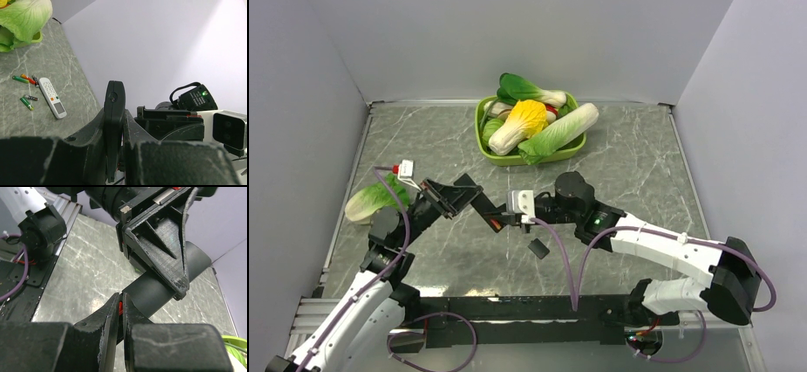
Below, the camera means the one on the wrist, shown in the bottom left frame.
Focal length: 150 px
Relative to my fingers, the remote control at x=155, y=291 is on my right.
